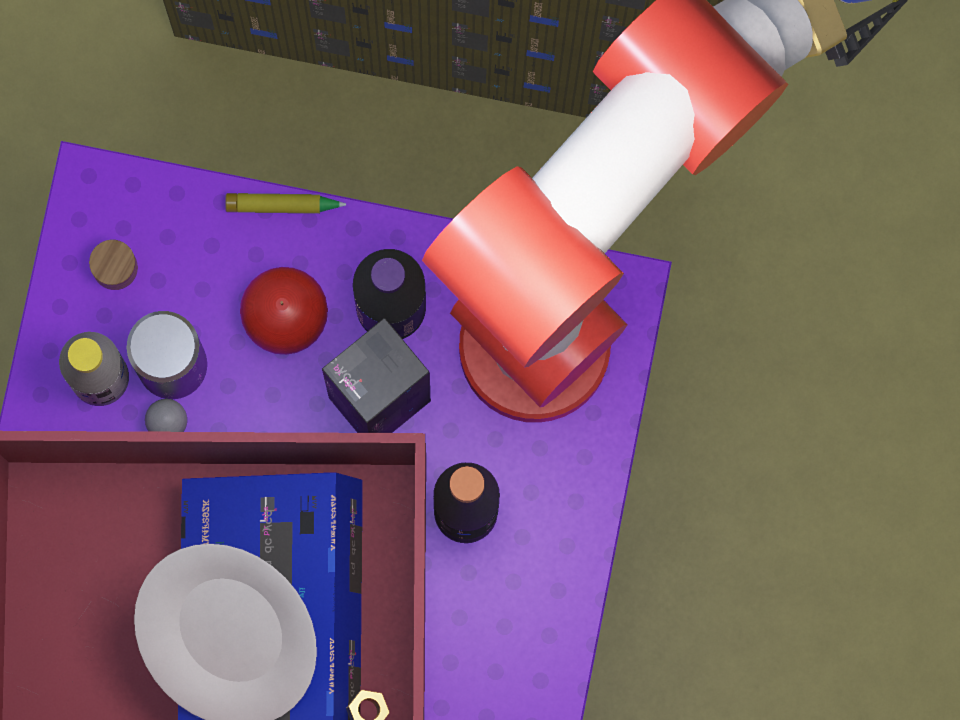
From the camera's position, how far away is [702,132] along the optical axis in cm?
292.6

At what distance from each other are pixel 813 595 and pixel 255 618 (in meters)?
1.077

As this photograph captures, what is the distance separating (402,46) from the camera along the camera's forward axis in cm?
409.2

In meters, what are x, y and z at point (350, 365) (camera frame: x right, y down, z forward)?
(-0.115, 0.005, 3.242)

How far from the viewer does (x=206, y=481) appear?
3354 mm

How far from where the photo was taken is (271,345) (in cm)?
338.7

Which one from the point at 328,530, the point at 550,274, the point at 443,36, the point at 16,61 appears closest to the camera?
the point at 550,274

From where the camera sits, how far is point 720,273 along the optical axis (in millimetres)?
4239

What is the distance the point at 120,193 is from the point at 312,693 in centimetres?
52.7

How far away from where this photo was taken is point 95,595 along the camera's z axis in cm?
340.4

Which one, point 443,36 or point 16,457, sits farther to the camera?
point 443,36

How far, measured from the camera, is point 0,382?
4.213 meters

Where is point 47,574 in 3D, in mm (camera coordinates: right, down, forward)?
(-403, 200, 3406)

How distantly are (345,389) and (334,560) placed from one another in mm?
165

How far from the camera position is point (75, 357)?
329.5 centimetres

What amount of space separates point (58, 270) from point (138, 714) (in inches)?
16.78

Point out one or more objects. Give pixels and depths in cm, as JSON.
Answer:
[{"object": "can", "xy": [167, 354], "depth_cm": 331.7}, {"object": "box", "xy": [377, 381], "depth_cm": 324.0}]

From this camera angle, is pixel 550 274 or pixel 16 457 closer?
pixel 550 274
